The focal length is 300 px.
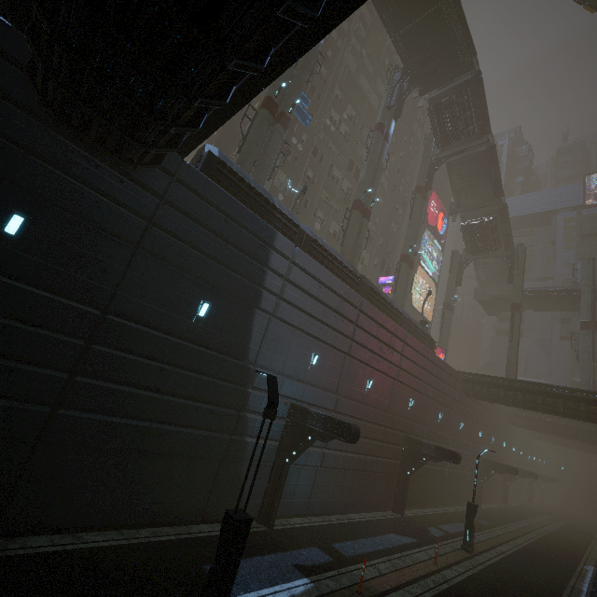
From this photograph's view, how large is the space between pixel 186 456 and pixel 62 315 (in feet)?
20.7

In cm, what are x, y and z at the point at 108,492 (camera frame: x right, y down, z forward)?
(-580, 591, 912)

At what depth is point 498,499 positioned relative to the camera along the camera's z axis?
39.0 metres

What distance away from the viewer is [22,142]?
7754 millimetres

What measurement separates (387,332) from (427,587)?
12401 mm

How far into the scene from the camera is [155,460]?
1005cm

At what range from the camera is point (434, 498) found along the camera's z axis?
25.3m

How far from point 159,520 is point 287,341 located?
8002mm

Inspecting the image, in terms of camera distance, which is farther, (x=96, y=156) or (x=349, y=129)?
(x=349, y=129)

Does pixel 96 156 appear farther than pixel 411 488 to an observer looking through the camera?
No

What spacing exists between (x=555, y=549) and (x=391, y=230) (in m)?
34.2

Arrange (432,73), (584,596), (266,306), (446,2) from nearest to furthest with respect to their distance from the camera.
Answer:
(266,306) → (584,596) → (446,2) → (432,73)

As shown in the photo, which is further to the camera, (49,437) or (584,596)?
(584,596)

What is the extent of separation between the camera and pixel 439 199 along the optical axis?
52875mm

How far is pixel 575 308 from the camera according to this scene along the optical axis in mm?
39250

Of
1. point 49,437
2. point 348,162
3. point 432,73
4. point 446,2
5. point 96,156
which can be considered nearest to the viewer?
point 49,437

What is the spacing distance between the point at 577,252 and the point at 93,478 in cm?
6614

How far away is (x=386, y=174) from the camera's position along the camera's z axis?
42.0 meters

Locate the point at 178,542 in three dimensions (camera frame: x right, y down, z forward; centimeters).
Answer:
(-381, 775, 948)

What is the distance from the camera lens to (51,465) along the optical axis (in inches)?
323

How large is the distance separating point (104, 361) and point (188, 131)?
6933 millimetres

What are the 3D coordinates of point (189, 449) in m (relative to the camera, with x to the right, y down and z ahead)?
(-3.88, 5.38, 10.66)

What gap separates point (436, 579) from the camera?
40.8ft
